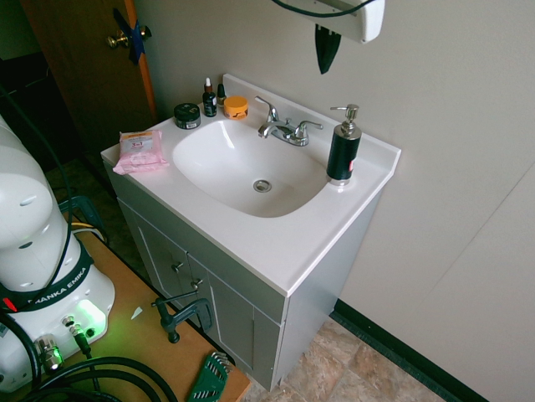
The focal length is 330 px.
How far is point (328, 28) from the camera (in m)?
0.595
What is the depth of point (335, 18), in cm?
56.2
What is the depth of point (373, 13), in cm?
50.9
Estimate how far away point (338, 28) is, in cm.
56.8
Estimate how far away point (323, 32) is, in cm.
60.8
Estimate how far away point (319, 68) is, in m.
0.666
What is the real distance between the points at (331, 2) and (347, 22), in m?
0.046
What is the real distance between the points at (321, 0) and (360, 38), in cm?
10.1
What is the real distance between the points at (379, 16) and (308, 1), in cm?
14.2
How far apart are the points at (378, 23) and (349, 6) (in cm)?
5.6
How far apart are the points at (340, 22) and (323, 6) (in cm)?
4.4
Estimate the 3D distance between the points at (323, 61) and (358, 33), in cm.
11.1
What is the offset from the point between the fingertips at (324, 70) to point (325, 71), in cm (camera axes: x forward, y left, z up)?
-1.0, 0.0, -0.6
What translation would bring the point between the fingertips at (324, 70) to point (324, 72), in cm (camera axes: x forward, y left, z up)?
-1.0, 0.2, -0.7
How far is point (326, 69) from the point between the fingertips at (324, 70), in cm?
1.5
